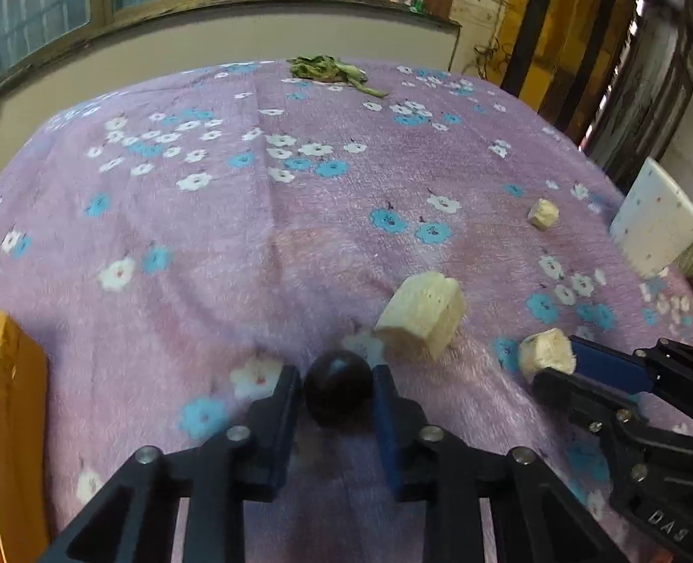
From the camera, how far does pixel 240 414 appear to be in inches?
4.42

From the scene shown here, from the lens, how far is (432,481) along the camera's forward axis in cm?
6.3

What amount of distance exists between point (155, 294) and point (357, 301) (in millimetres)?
106

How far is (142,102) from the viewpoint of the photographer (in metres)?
0.285

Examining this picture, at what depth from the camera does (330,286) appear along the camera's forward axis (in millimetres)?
155

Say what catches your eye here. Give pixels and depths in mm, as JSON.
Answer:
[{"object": "dark round fruit", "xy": [336, 391], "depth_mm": 108}]

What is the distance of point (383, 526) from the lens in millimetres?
93

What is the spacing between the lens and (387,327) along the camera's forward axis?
126 mm

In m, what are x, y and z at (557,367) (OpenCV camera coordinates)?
(0.101, 0.040, 0.118)

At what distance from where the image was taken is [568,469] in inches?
4.29

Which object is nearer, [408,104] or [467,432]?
[467,432]

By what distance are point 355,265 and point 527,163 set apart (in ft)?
0.907

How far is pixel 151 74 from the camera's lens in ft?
2.405

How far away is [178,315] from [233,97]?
0.958ft

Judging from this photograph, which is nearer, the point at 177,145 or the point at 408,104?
the point at 177,145

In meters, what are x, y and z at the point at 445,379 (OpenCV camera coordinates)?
(0.046, 0.045, 0.134)

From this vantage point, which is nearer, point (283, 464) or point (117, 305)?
point (283, 464)

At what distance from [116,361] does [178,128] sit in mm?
244
